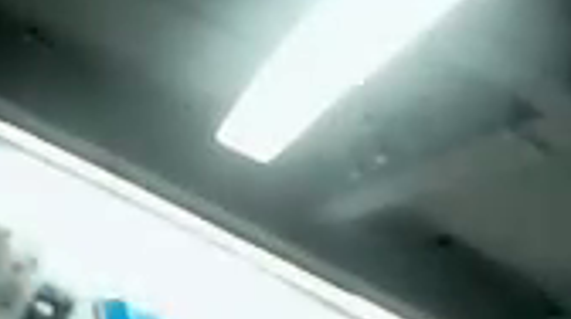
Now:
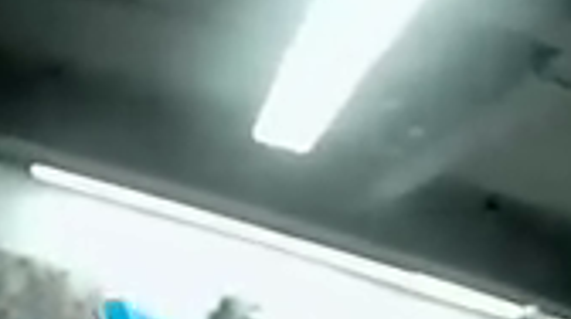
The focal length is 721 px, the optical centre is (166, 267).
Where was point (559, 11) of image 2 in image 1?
[547, 75]
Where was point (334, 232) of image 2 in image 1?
[281, 241]
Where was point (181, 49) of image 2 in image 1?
[164, 35]
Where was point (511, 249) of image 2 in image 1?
[454, 290]
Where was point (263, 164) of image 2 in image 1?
[222, 163]
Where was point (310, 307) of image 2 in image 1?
[243, 314]
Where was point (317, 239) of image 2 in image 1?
[263, 246]
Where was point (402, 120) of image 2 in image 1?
[369, 147]
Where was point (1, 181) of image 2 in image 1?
out of view
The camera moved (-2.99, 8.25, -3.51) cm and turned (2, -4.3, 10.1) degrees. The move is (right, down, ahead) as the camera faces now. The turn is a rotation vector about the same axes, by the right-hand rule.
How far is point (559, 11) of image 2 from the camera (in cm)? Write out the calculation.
In image 1: (547, 75)
Lens distortion: too large to triangulate
Depth by eye ≈ 264.8 cm
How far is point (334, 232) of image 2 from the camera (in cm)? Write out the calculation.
In image 1: (281, 241)
Lens distortion: small
With the camera's turn undone = (281, 241) rotated by (-2, 4.3, -10.1) degrees = (333, 241)
Shift in y = 241 − 232 = 9 px, too small to triangulate
Depth by eye ≈ 506.2 cm
